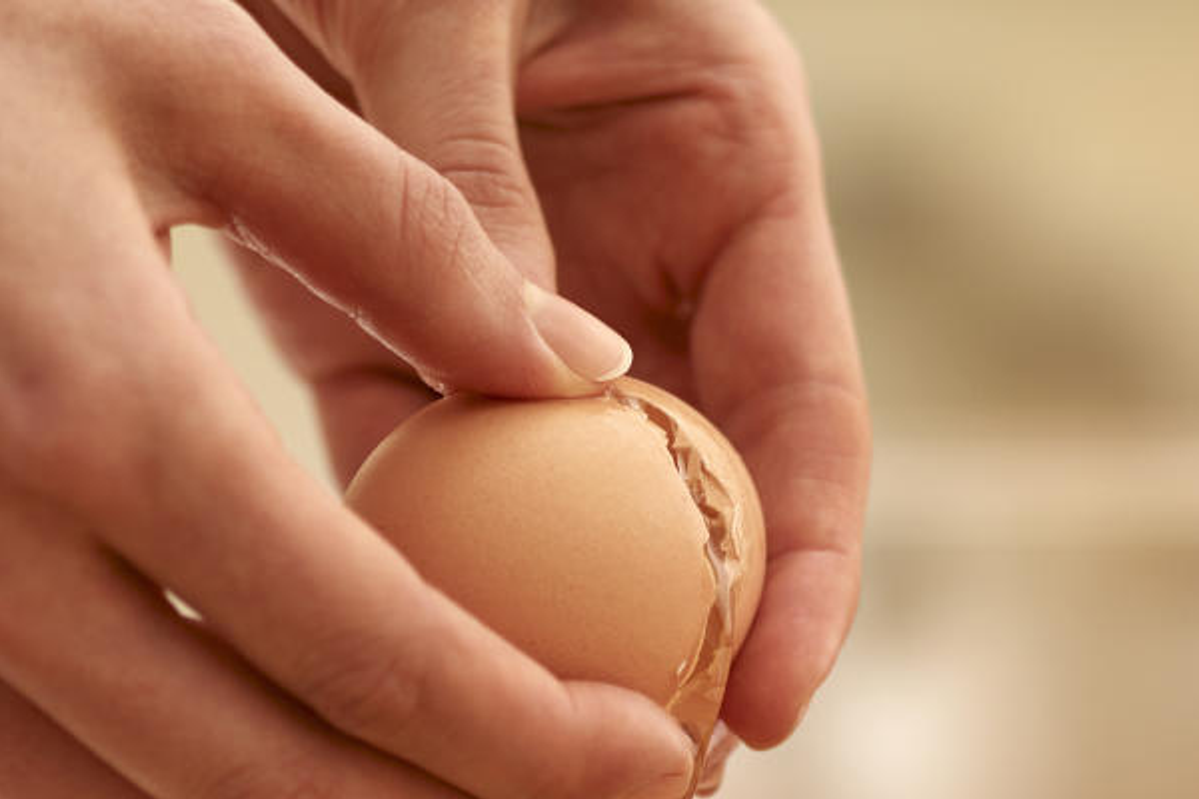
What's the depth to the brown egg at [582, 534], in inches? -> Its depth is about 15.8 inches.
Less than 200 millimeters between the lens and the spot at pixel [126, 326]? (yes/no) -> no
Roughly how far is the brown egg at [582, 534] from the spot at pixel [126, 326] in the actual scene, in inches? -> Estimated: 3.2 inches.
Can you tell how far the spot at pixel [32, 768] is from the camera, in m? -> Depth: 0.375 meters.
